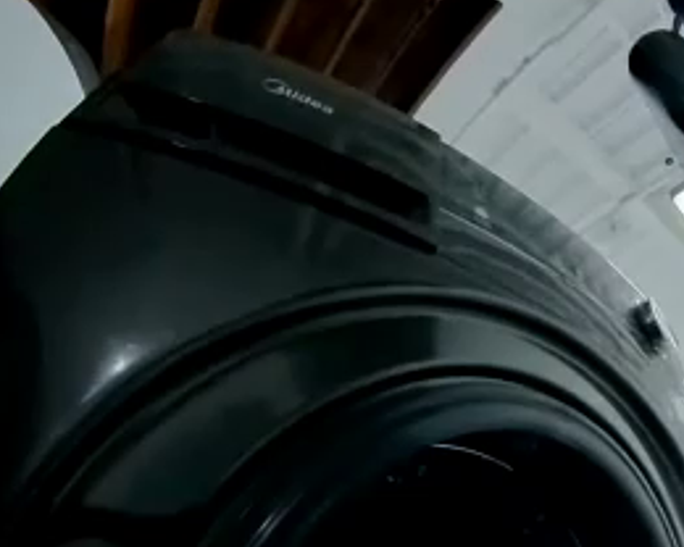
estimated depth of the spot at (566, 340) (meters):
0.24
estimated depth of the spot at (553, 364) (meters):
0.23
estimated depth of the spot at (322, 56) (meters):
1.63
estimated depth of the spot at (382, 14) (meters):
1.57
